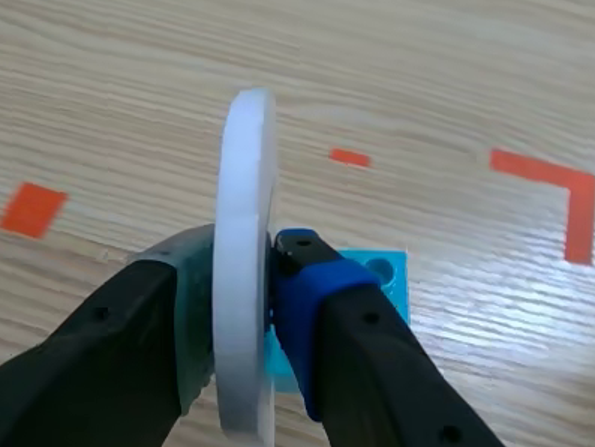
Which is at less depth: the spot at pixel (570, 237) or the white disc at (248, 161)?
The white disc at (248, 161).
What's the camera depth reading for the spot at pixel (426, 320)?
0.205 m.
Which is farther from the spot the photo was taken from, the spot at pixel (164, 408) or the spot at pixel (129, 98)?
The spot at pixel (129, 98).
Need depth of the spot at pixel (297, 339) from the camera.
0.107 m.
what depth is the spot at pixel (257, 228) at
0.098 m.
